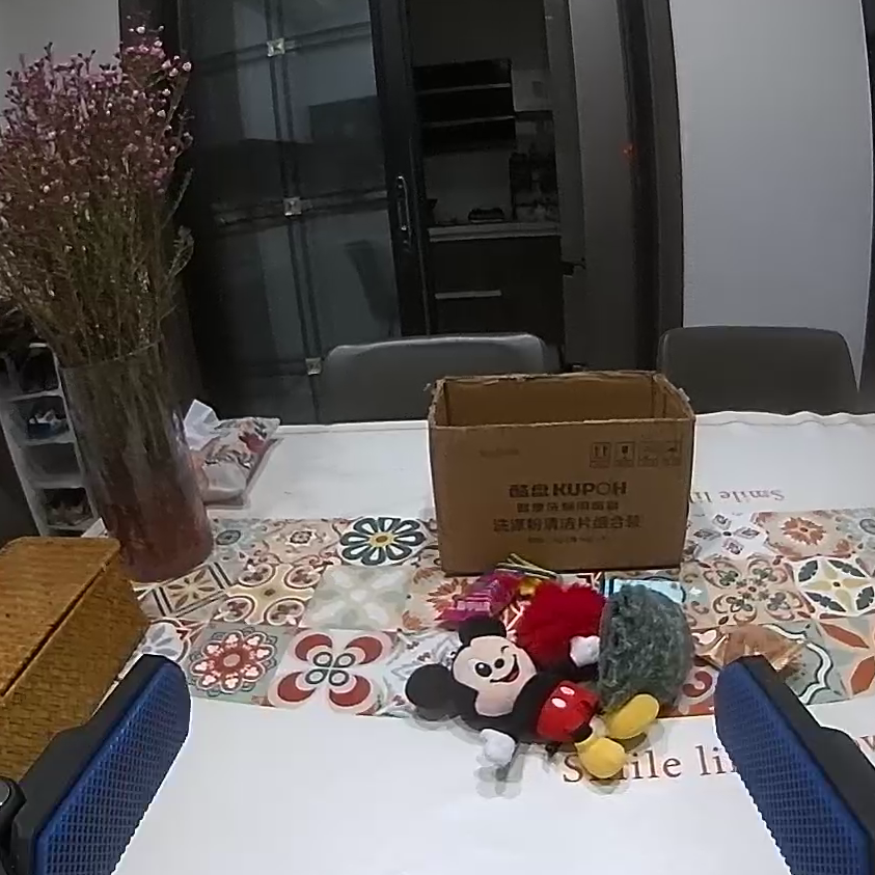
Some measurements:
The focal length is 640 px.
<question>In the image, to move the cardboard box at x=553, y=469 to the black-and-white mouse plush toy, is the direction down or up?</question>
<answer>down</answer>
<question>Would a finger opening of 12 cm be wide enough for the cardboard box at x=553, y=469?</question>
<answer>No.</answer>
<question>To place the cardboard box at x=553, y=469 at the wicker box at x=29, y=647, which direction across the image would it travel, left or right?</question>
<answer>left</answer>
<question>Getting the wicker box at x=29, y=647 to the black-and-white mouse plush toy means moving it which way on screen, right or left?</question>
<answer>right</answer>
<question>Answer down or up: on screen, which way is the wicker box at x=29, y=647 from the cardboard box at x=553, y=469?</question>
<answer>down</answer>
